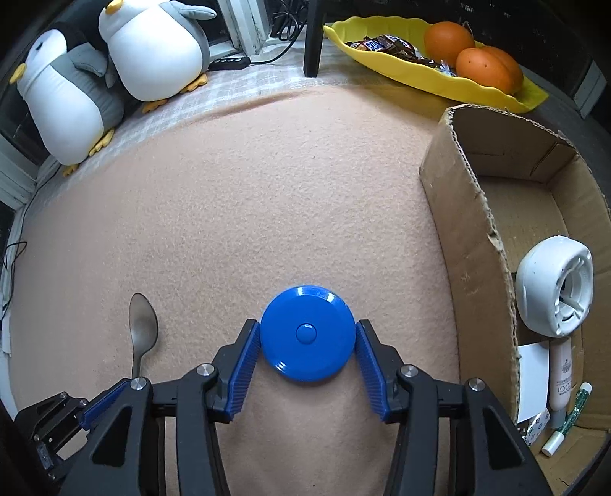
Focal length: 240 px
Prompt: Depth to the point at (416, 78), please.
Response: 5.3 in

Prompt: How far back from the lens is the point at (488, 202)?
Response: 5.1 in

Prompt: What distance separates the blue round case seen at (307, 338) from the point at (453, 258)?
Response: 3.5 in

Prompt: So how far away from us is the blue round case seen at (307, 338) in this picture?
Response: 4.4 in

Prompt: Find the distance between the cardboard box seen at (470, 244) and the camera.
Response: 3.4 in

Prompt: Give the depth of the point at (453, 258) relative to the camera.
Response: 4.4 in

Prompt: Estimate the camera's range to the point at (219, 100).
Response: 7.9 in

